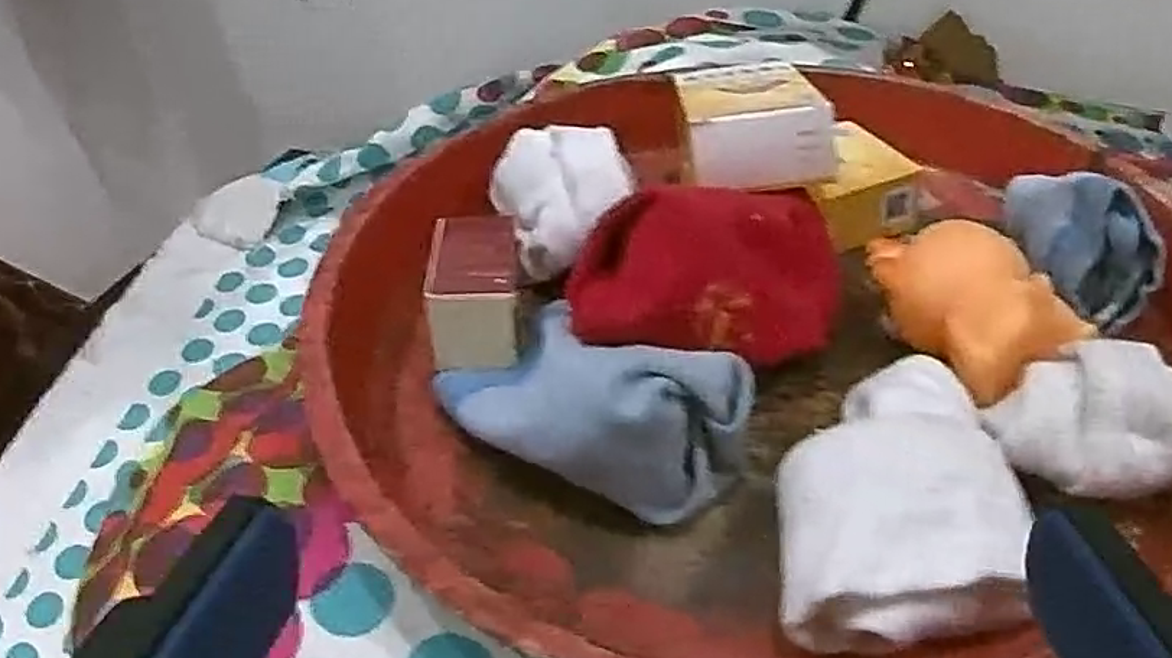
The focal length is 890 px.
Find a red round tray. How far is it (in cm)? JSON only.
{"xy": [670, 616], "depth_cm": 21.6}
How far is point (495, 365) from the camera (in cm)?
27.8
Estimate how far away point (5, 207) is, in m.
1.15
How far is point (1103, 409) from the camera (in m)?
0.23
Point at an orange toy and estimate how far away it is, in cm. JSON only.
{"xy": [959, 284], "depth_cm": 27.1}
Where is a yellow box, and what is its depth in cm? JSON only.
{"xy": [871, 199], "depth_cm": 34.5}
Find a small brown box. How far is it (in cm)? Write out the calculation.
Position in the image: (477, 264)
Endpoints: (424, 295), (519, 290)
Span in pixels = sqrt((519 - 424)^2 + (295 - 290)^2) = 95 px
Physical span ≈ 3.1 cm
Depth = focal length * physical span / span in pixels = 890 * 3.1 / 95 = 29.0 cm
